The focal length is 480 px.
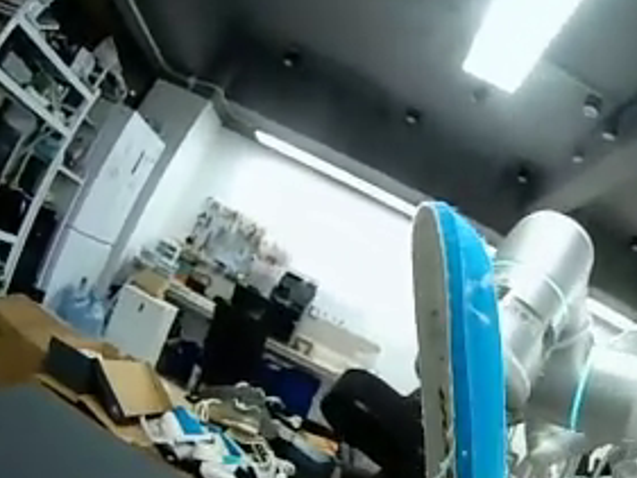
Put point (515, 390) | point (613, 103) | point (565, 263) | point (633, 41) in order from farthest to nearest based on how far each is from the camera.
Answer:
point (613, 103), point (633, 41), point (565, 263), point (515, 390)

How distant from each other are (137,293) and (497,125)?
3467mm

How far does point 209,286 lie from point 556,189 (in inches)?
141.53

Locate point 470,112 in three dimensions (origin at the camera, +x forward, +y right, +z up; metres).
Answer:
(4.121, 1.312, 1.187)

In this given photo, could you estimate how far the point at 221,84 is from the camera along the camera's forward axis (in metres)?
5.150

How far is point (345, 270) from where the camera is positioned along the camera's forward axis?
5000mm

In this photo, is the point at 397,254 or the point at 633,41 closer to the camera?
the point at 633,41

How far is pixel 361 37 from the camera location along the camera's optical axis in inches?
158.27

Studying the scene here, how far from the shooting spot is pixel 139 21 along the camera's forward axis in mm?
3991

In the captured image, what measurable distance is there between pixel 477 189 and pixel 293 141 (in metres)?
1.993

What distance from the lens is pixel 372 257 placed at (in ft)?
16.404

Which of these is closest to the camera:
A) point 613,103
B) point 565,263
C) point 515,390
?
point 515,390

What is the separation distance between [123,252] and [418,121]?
3232mm

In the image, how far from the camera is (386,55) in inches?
160.23

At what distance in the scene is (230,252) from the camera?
517.6 cm

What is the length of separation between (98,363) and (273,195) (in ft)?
13.154

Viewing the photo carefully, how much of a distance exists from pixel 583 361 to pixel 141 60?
215.57 inches

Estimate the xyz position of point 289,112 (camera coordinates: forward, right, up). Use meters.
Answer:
(5.036, -0.371, 1.344)

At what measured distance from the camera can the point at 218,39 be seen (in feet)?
16.704

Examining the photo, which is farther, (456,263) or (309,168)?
(309,168)

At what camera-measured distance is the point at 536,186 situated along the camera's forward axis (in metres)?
4.405

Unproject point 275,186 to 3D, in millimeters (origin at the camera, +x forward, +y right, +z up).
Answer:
(5318, -494, 576)

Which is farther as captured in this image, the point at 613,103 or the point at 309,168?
the point at 309,168
